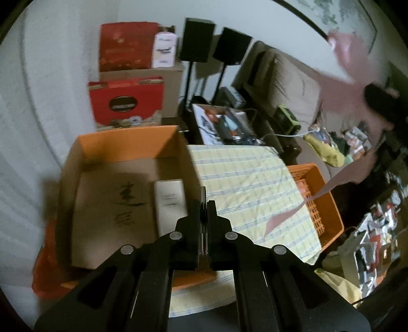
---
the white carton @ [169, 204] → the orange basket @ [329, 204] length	0.634 m
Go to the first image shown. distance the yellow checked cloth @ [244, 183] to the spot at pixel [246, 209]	0.075 m
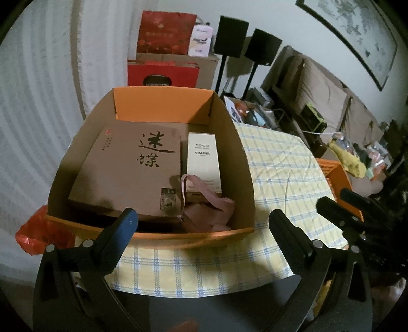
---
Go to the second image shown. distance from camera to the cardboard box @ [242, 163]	0.211 m
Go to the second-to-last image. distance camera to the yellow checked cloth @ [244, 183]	0.397 m
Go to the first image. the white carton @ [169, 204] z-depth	0.257 m
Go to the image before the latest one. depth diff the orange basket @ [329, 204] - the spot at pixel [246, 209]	0.132 m
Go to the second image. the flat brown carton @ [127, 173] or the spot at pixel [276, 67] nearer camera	the flat brown carton @ [127, 173]
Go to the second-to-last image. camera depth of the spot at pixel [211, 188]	0.365 m
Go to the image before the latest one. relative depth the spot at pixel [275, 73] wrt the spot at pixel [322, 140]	-0.124 m
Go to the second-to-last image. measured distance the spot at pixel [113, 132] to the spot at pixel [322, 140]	1.277 m
